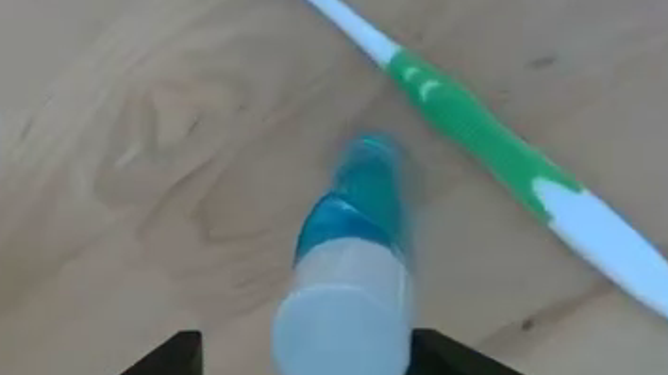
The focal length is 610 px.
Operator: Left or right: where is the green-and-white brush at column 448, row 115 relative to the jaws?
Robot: Right!
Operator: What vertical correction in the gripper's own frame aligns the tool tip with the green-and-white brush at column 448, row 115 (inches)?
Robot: Shift 1.3 inches up.
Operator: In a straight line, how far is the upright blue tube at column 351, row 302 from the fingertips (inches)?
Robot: roughly 0.8 inches
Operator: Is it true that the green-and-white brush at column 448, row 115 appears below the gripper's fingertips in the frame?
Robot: No.
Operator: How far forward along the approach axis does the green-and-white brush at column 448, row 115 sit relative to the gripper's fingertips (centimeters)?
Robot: 6.3 centimeters or so.
